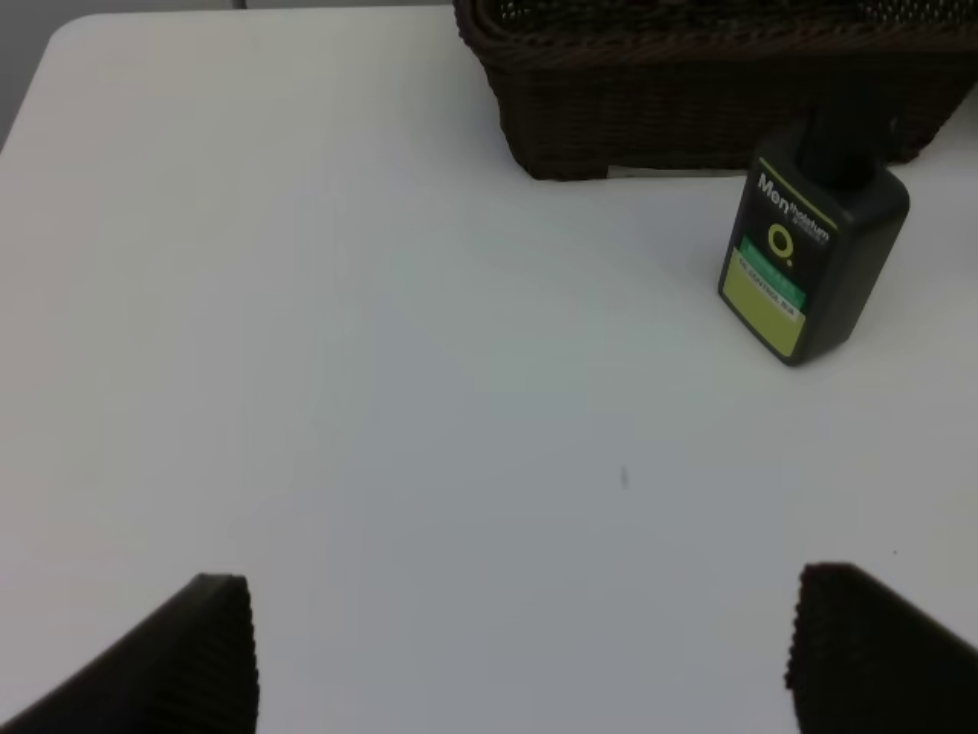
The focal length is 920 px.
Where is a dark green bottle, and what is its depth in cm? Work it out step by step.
Position in the image: (810, 253)
Edge pixels: (742, 188), (886, 256)
Size in the image = √((886 - 742)² + (256 - 188)²) = 159 px
Physical size ≈ 6.5 cm
Distance from the camera = focal length · physical size / size in the image = 920 · 6.5 / 159 = 37.6 cm
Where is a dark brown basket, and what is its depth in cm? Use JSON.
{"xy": [673, 107], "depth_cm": 47.5}
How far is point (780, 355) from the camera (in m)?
0.437
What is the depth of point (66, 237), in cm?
49.3
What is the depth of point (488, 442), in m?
0.413
